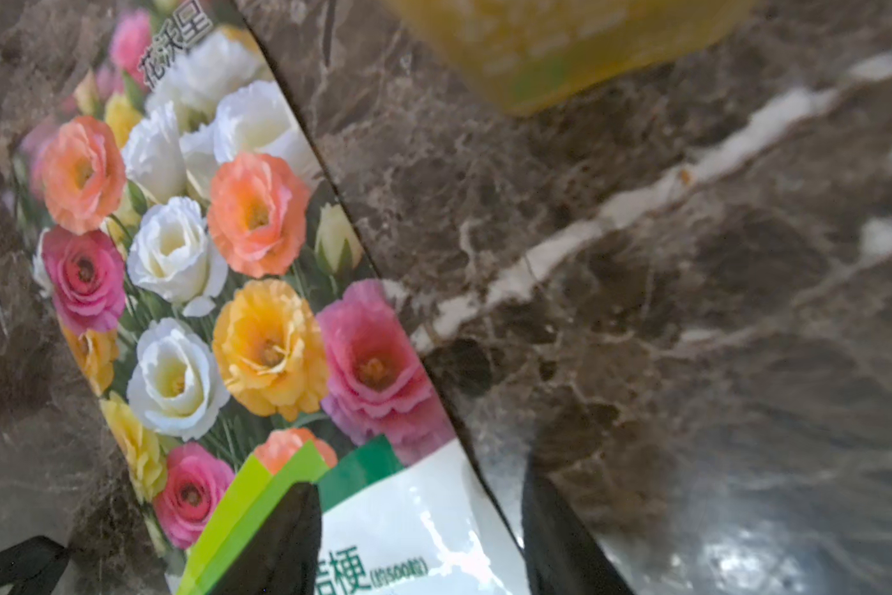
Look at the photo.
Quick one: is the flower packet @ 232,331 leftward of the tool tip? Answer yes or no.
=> yes
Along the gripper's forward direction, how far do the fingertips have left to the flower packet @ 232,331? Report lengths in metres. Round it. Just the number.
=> 0.04
